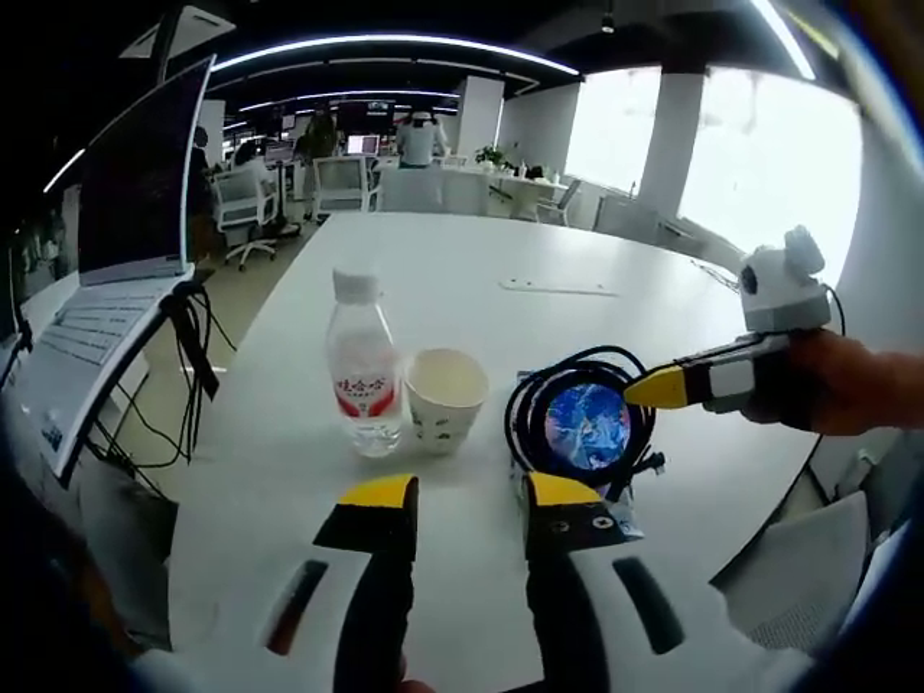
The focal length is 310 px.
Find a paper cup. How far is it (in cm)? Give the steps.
Pixel: (448, 383)
Edges: (419, 438), (461, 353)
Span in pixels = sqrt((461 - 419)^2 + (438 - 353)^2) = 95 px
True span ≈ 8.6 cm
Distance from the camera = focal length * true span / span in pixels = 310 * 8.6 / 95 = 28.1 cm
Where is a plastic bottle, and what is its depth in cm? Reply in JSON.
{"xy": [361, 347], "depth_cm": 18.8}
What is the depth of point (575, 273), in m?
0.725
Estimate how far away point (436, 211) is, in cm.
113.3
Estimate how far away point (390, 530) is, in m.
0.075
